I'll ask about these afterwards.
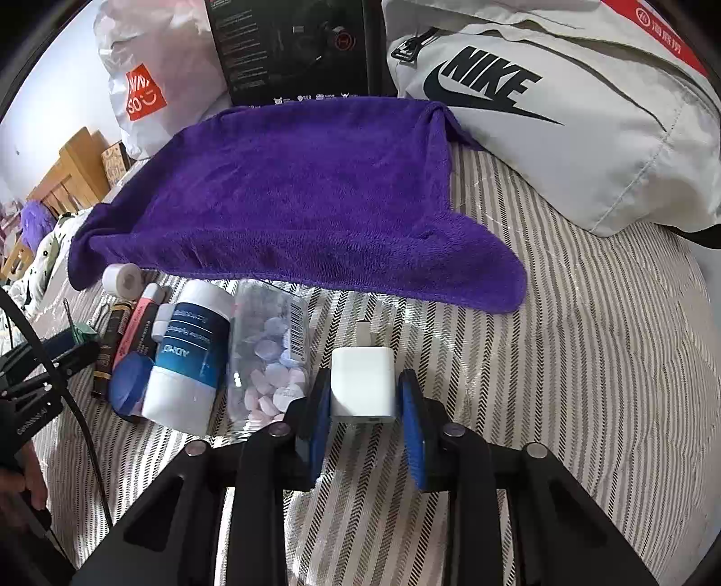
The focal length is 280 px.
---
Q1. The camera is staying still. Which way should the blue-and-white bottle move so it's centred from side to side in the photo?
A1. right

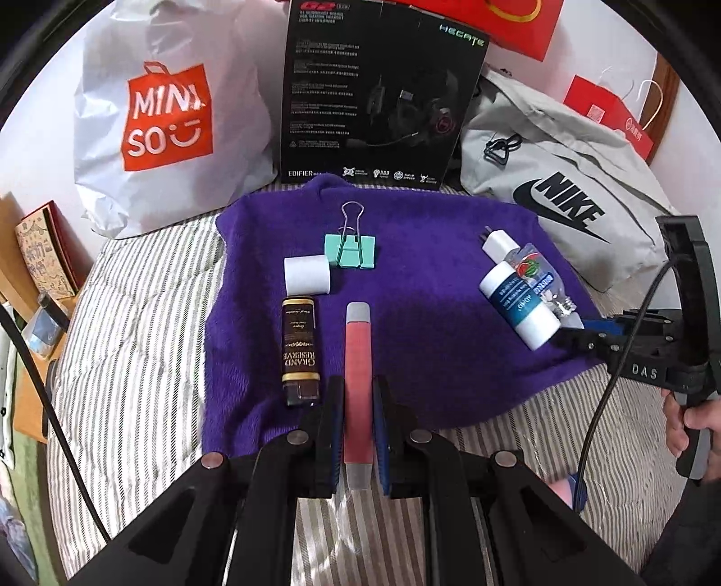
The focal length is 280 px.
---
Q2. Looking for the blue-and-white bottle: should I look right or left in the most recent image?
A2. right

